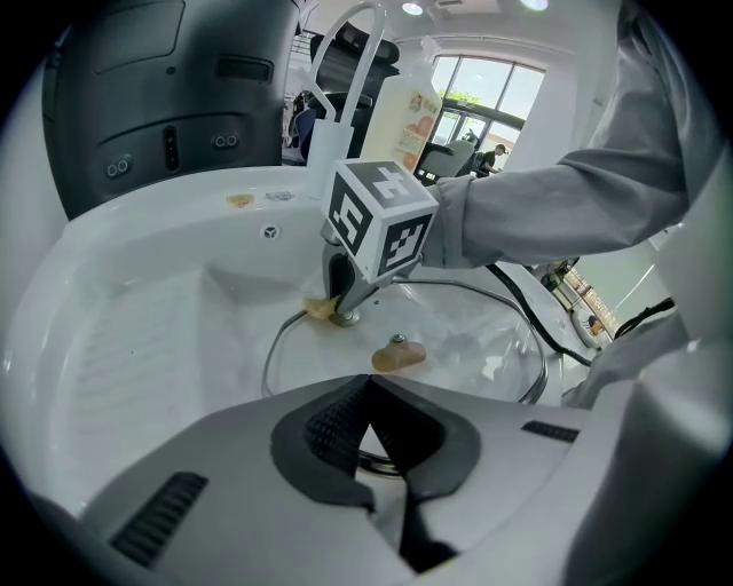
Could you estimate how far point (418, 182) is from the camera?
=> 0.125 m
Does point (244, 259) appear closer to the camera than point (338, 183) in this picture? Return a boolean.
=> false
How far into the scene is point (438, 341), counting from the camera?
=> 0.275 m
